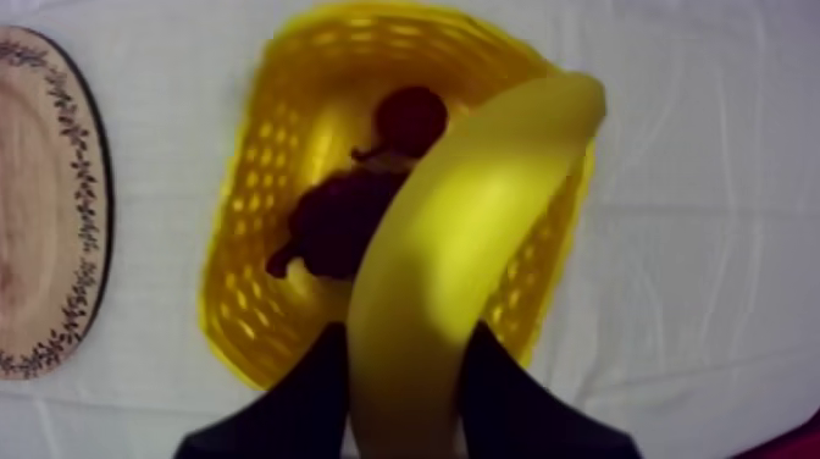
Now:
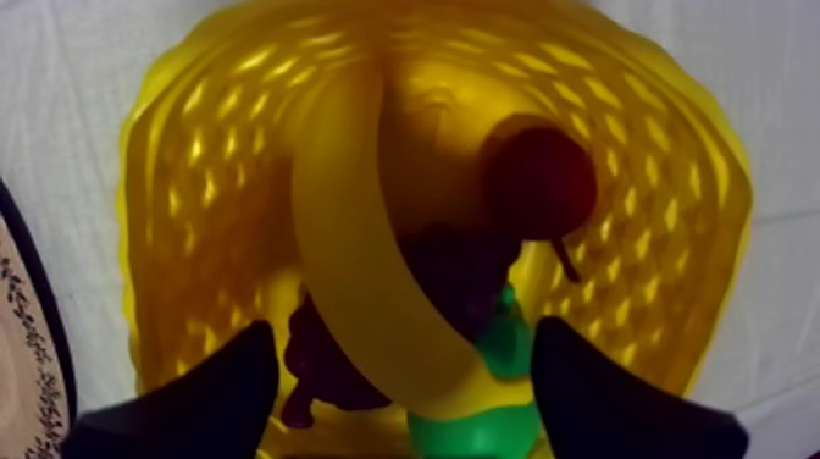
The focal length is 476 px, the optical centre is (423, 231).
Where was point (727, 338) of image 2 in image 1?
[631, 302]
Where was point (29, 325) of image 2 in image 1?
[88, 218]
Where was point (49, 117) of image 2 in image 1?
[149, 68]
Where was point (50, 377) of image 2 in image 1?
[91, 266]
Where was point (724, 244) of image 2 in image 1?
[580, 160]
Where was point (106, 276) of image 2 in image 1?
[165, 187]
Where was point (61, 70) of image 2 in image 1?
[166, 37]
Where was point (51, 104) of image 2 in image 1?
[153, 59]
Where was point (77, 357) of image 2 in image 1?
[118, 253]
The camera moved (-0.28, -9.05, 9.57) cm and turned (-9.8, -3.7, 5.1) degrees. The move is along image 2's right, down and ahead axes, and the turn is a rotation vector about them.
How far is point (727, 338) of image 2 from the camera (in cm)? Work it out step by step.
Same point in image 1: (631, 302)
Lens distortion: too large to triangulate
Estimated depth ≈ 26.1 cm
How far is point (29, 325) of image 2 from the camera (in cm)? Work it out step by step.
Same point in image 1: (88, 218)
Lens distortion: too large to triangulate
Estimated depth ≈ 19.6 cm
